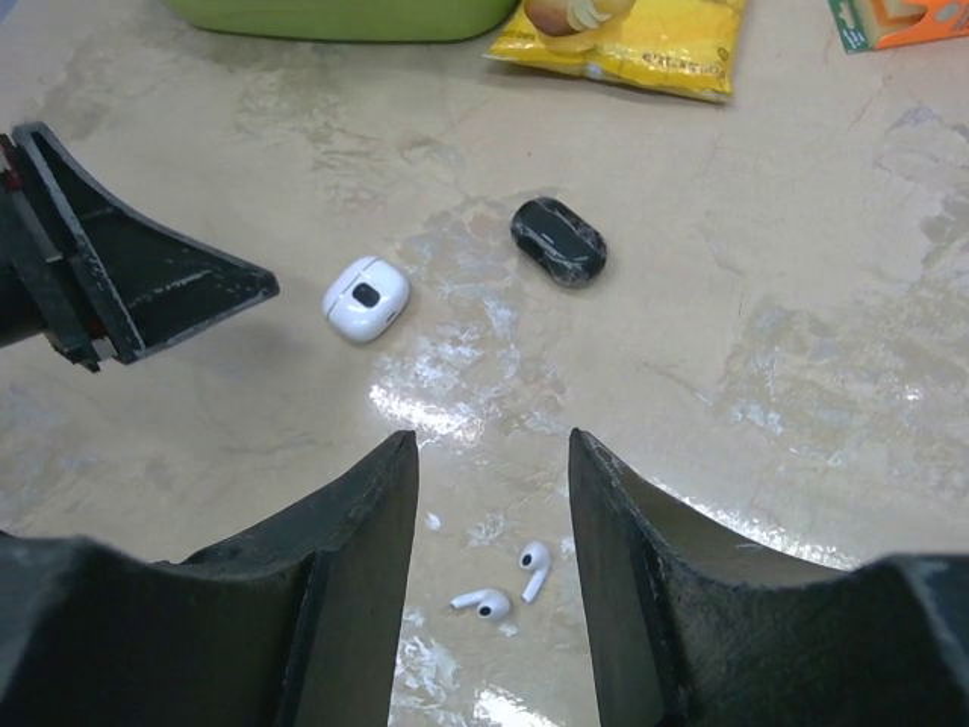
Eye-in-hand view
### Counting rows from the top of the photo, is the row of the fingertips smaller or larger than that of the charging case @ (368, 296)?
larger

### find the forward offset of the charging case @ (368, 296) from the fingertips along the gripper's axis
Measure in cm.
18.9 centimeters

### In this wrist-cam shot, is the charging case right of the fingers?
no

